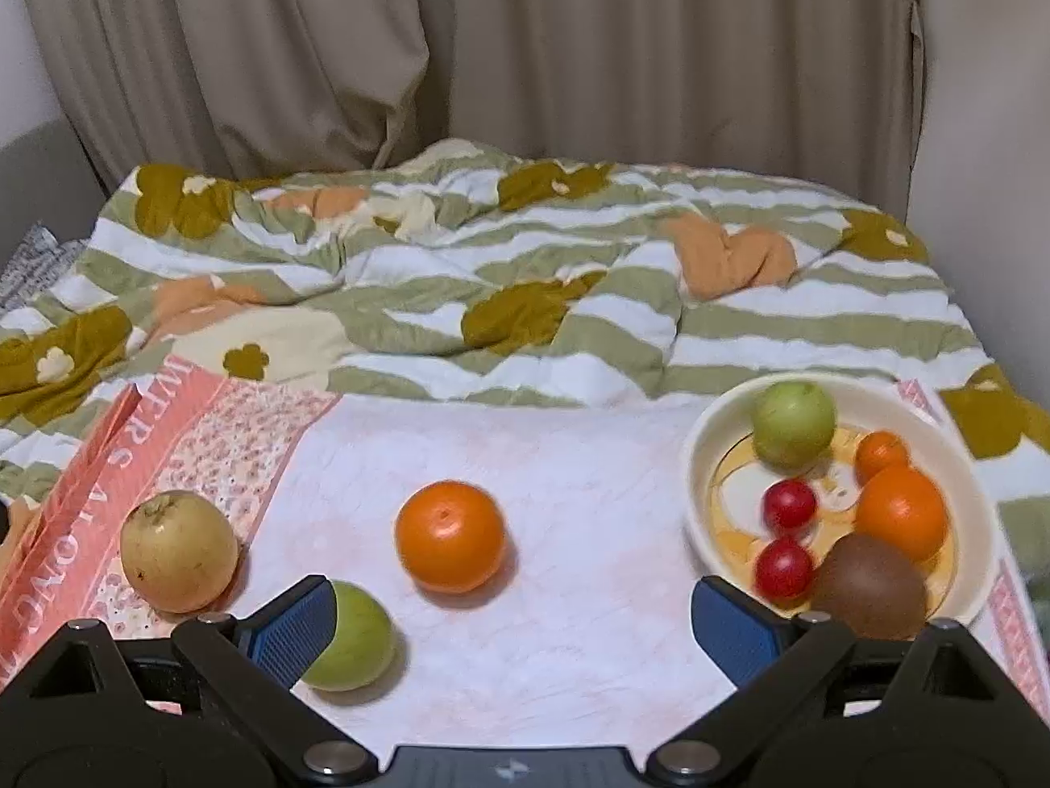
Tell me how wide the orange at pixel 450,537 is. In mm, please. Around 57 millimetres
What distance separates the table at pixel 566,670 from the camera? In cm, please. Around 27.6 centimetres
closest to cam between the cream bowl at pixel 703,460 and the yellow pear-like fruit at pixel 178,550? The yellow pear-like fruit
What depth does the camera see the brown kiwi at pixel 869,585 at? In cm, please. Around 24.1 centimetres
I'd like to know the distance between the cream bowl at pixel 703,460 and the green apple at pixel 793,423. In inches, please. Around 2.3 inches
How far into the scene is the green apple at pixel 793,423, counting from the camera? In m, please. Around 0.319 metres
